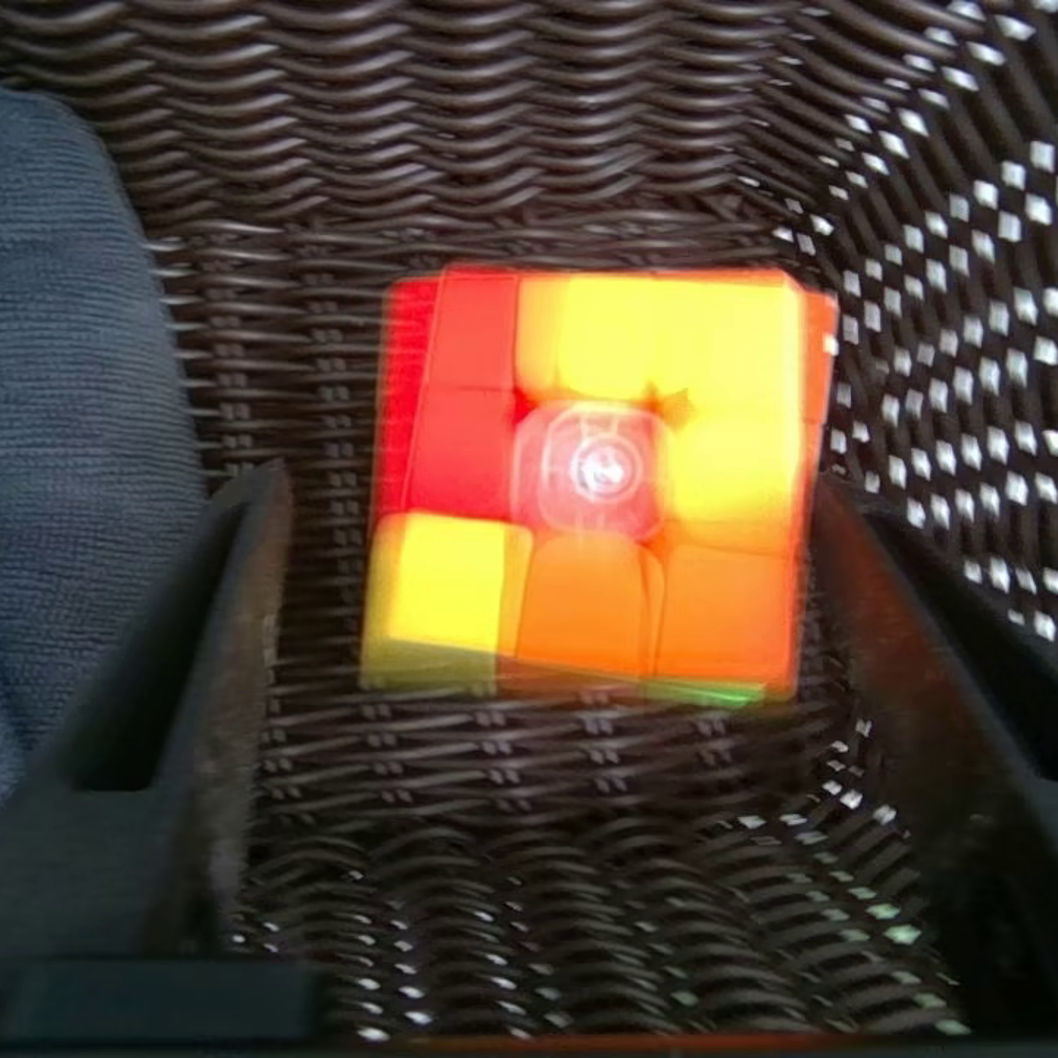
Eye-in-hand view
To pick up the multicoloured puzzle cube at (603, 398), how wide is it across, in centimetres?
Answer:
Just about 6.2 centimetres.
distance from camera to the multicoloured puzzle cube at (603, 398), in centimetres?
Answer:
It's roughly 13.5 centimetres from the lens.
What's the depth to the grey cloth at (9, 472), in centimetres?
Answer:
It's roughly 13.5 centimetres from the lens.
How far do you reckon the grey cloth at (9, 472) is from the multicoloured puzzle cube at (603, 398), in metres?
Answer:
Approximately 0.086 metres.
